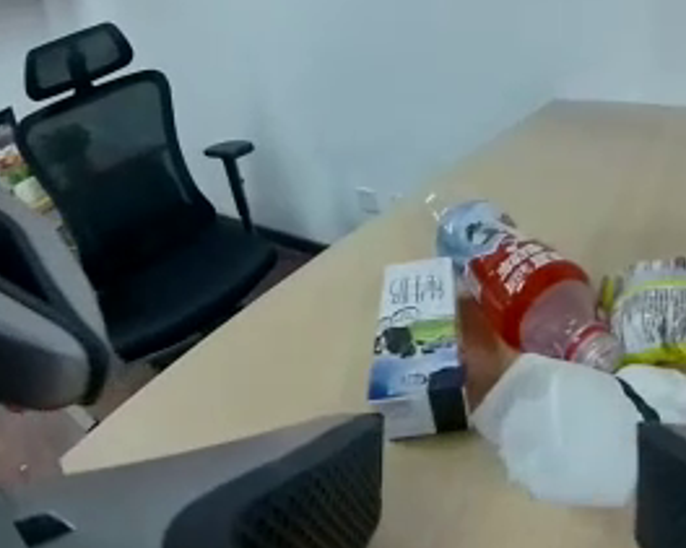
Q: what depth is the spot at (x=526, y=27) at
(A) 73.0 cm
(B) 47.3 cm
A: (A)
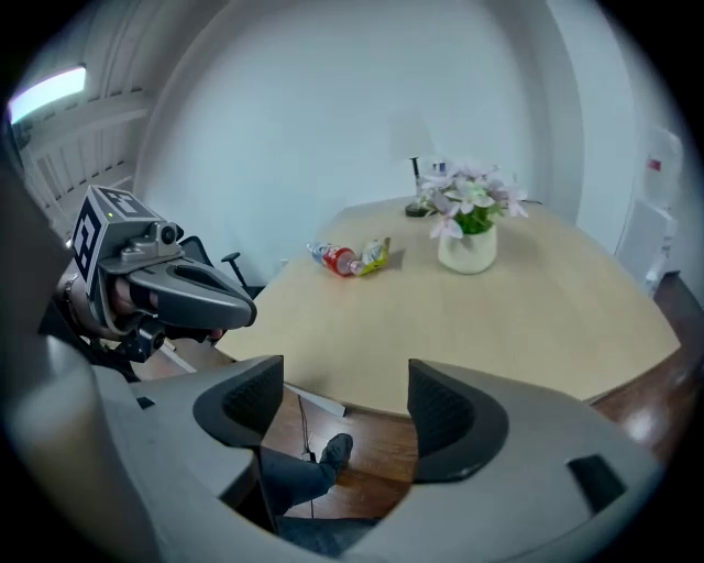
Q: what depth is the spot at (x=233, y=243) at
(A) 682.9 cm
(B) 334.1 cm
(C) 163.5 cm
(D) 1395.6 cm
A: (C)
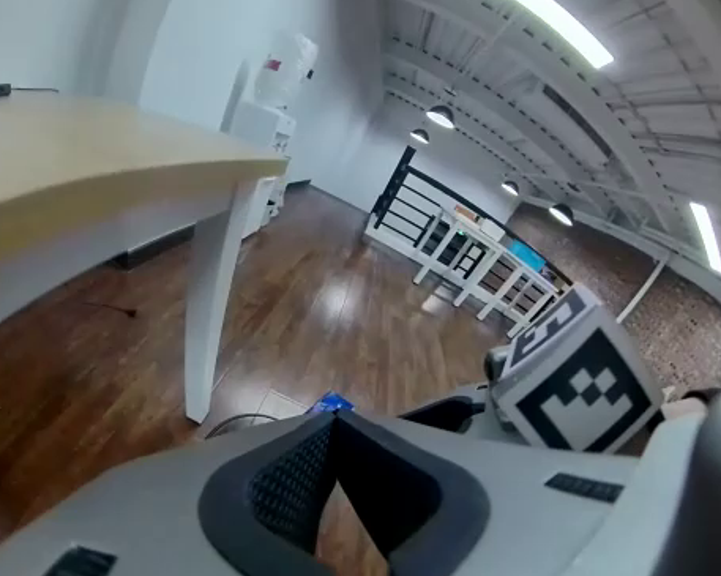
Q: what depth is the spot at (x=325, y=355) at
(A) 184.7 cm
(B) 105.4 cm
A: (B)
